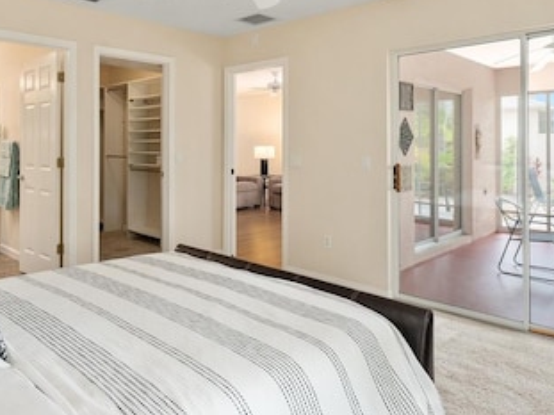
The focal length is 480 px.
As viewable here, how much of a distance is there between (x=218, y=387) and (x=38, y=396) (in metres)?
0.48

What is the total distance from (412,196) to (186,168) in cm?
225

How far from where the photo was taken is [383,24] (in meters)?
4.04

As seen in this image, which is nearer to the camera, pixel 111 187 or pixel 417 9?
pixel 417 9

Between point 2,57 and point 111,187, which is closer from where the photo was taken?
point 2,57

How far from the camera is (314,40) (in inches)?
178

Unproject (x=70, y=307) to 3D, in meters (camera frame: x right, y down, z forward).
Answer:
(-0.86, 0.40, 1.94)

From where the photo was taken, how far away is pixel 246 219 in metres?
8.07

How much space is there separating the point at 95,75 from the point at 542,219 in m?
3.74

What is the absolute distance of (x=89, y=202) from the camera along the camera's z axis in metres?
4.19

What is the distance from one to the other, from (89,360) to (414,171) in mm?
3372

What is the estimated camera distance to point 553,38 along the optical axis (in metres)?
3.40

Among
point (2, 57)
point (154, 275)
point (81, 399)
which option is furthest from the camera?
point (2, 57)

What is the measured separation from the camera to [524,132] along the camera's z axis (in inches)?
140

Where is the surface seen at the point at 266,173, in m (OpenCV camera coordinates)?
(-0.28, -0.78, 10.36)

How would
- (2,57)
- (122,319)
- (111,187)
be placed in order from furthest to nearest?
(111,187) > (2,57) > (122,319)

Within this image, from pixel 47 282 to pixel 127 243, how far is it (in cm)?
401

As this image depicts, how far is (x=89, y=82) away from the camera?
401 centimetres

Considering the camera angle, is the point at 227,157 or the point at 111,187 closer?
the point at 227,157

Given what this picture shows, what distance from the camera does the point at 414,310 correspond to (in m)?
2.17

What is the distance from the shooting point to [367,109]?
167 inches

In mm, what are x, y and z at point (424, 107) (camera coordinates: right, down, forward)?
(1233, -871, 4149)

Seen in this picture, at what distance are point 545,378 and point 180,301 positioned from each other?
214 centimetres
